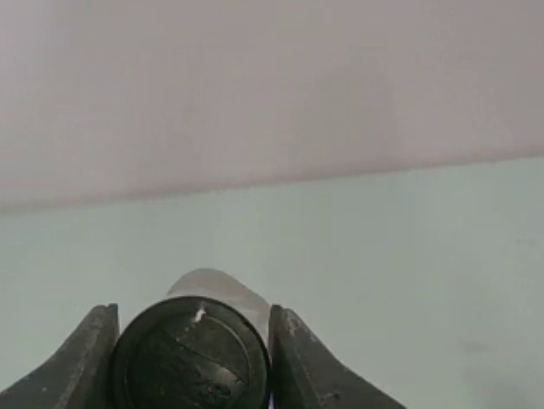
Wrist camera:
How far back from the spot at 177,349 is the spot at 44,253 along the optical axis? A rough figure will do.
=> 57 cm
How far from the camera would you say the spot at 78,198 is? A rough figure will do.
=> 76 cm
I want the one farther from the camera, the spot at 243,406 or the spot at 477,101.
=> the spot at 477,101
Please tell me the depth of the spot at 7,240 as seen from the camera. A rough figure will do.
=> 71 cm
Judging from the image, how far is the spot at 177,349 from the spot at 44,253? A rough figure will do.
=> 61 cm
